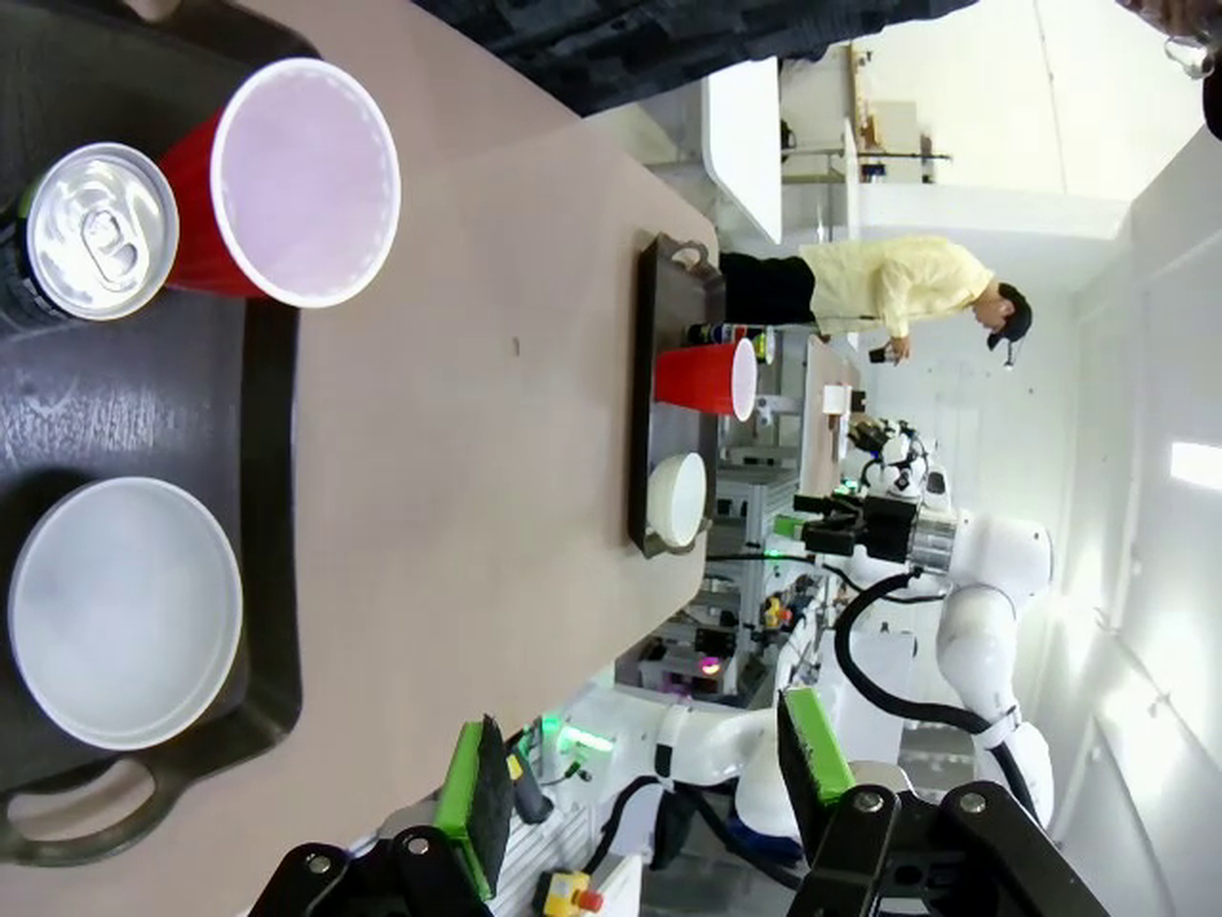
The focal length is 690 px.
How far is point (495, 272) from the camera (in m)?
0.532
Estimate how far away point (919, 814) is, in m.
0.107
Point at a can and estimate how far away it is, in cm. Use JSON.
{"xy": [90, 230], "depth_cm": 14.8}
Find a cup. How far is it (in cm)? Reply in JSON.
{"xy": [711, 377], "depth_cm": 79.5}
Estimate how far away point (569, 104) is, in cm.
62.5
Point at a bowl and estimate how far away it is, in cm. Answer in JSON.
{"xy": [125, 593], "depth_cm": 26.7}
